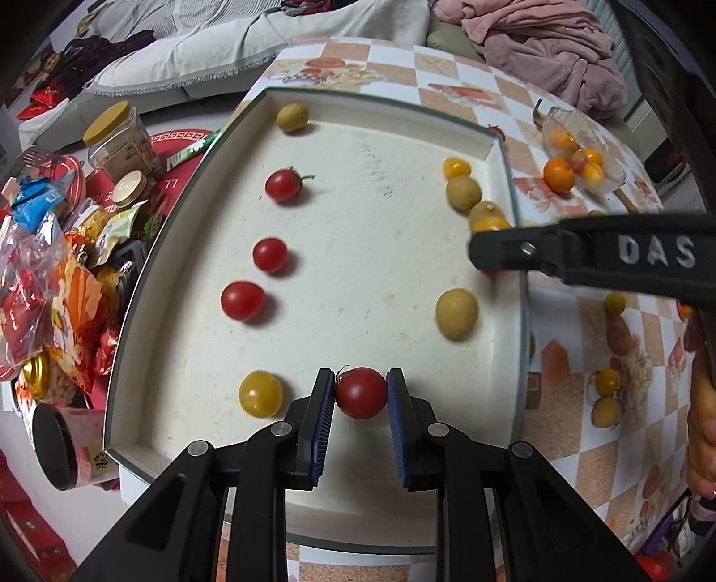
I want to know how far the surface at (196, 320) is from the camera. 5.6in.
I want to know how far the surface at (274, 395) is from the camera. 4.8in.
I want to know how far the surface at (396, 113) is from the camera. 7.4in.
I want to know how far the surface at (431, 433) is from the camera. 3.0in.
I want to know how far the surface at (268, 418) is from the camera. 5.1in.
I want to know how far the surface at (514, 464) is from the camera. 2.3in.
